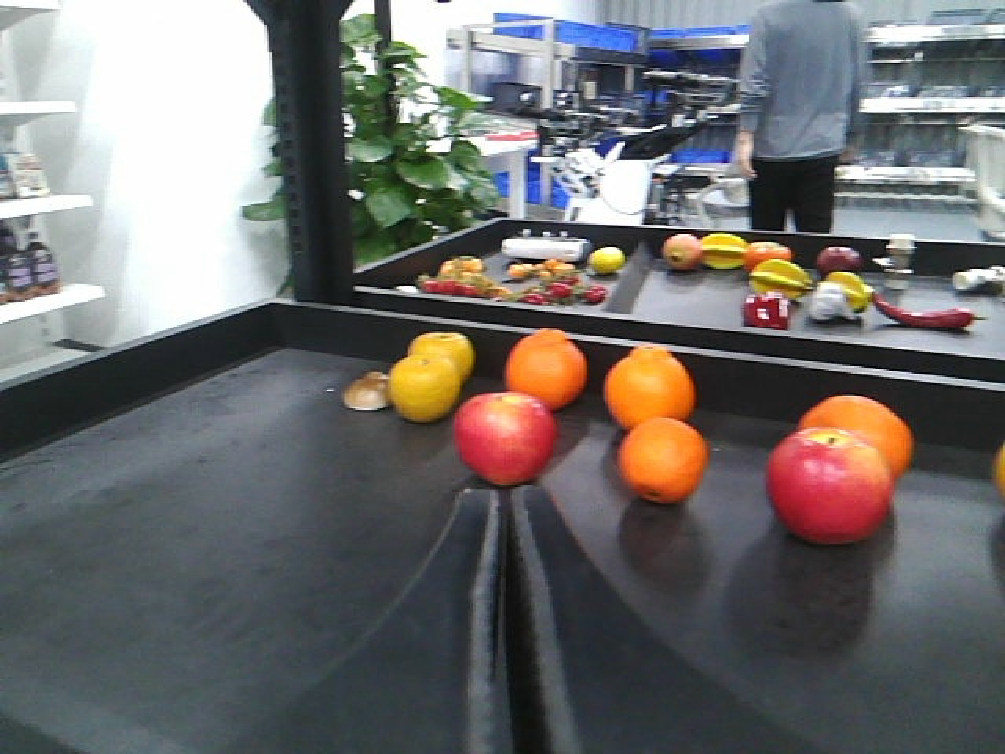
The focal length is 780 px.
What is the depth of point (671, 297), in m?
1.420
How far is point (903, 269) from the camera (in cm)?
142.9
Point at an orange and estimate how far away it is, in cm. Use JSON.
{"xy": [661, 454], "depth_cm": 69.2}
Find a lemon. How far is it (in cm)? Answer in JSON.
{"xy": [424, 384], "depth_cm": 88.1}
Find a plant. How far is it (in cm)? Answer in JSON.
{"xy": [420, 181], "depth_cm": 246.3}
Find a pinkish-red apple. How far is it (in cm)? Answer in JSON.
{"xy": [828, 478], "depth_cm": 61.8}
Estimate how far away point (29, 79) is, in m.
2.704
